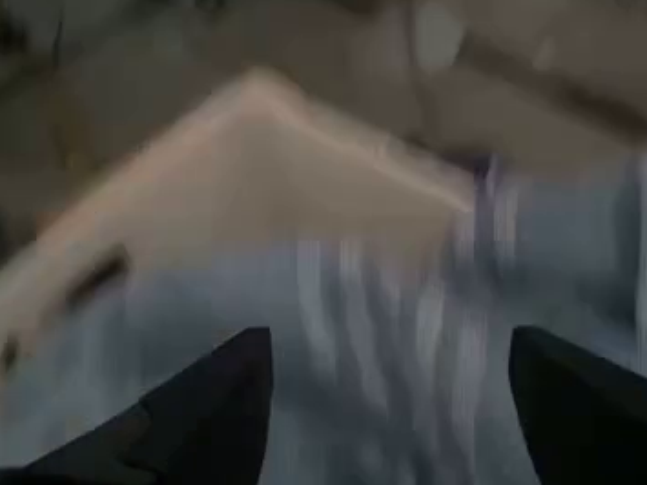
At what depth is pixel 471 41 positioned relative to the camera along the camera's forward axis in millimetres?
1805

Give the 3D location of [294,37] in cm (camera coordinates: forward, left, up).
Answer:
(195.7, 9.6, 67.5)

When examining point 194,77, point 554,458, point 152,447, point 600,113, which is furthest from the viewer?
point 194,77

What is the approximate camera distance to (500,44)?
1766 millimetres

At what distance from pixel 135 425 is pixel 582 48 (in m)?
1.873

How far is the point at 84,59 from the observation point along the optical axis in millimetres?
2155

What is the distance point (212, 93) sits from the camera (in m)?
1.869

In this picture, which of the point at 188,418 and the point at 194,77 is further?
the point at 194,77

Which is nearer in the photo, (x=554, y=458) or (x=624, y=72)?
(x=554, y=458)

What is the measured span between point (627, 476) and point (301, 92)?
70.28 inches

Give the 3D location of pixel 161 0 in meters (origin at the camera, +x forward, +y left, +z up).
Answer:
(2.285, 0.624, 0.929)

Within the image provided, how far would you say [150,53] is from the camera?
6.817ft

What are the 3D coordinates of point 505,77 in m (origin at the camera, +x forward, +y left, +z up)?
(1.679, -0.519, 0.469)

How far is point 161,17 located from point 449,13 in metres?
1.061

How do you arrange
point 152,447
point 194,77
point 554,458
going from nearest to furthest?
point 152,447
point 554,458
point 194,77

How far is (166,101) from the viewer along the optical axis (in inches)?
74.81

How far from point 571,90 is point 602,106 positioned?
0.328ft

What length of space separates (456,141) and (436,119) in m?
0.103

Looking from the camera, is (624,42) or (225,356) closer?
(225,356)

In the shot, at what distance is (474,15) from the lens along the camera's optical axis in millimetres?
1870

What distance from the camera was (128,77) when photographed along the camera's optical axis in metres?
2.024

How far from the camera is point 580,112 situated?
60.83 inches

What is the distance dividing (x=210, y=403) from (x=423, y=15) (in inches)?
79.57
